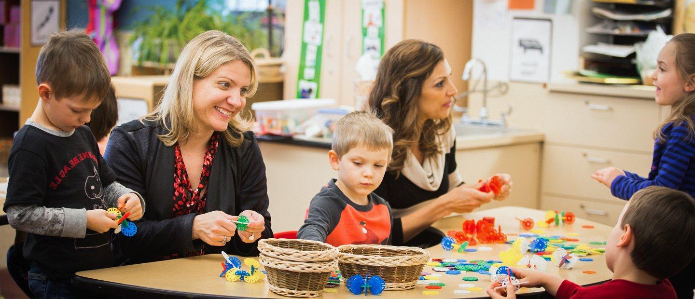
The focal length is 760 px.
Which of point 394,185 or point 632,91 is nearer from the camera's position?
point 394,185

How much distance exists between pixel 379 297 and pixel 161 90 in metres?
1.16

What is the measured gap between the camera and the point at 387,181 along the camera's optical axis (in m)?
2.82

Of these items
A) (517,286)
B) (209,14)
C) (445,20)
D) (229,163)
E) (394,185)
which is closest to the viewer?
(517,286)

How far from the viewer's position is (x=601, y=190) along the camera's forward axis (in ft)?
14.7

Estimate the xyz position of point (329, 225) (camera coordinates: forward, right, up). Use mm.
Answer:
(2201, -52, -219)

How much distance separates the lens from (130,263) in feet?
7.20

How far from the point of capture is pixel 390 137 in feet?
7.58

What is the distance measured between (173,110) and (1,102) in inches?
235

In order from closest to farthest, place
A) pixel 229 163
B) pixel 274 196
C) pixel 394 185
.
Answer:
pixel 229 163 < pixel 394 185 < pixel 274 196

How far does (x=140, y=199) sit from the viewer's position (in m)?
2.07

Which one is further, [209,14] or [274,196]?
[209,14]

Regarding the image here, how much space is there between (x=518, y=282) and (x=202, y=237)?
33.2 inches

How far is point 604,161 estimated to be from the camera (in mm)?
4461

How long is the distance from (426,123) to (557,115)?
1956 mm

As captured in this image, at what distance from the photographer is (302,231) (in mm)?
2107

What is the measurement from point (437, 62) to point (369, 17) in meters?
2.57

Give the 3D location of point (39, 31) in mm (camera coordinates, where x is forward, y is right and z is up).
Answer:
(7055, -2847, 1095)

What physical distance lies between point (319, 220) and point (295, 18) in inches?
153

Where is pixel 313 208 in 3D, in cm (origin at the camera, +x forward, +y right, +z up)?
(221, -10, -17)

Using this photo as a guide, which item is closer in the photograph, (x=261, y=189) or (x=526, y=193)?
(x=261, y=189)

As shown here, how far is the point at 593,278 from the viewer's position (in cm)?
209

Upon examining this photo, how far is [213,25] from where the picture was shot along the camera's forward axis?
251 inches
